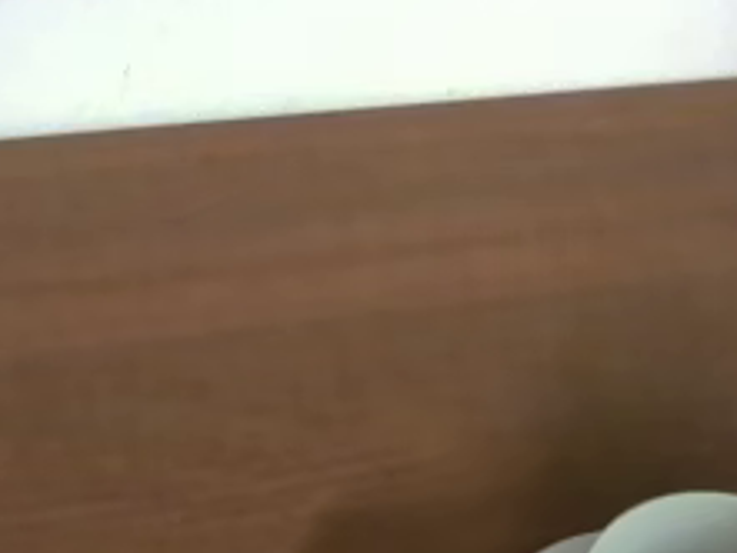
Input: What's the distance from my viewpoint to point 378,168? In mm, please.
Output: 613mm.
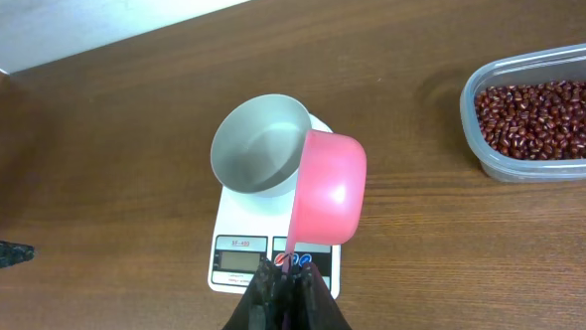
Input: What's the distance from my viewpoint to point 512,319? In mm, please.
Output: 279mm.
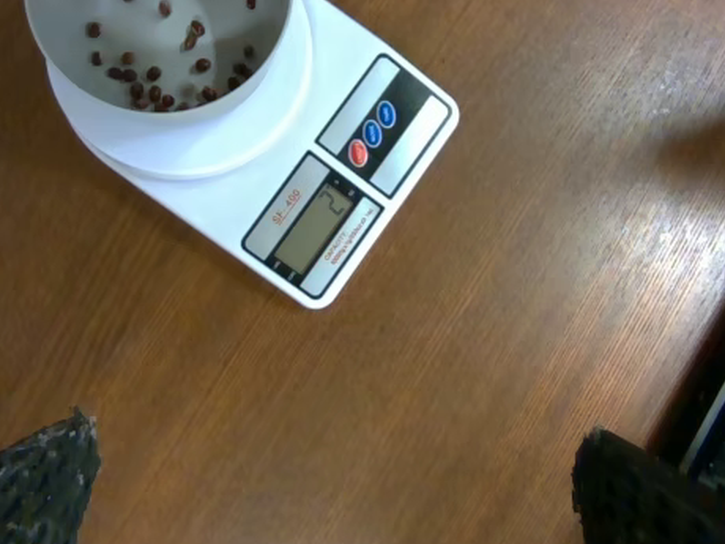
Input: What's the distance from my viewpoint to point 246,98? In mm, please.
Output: 253mm.
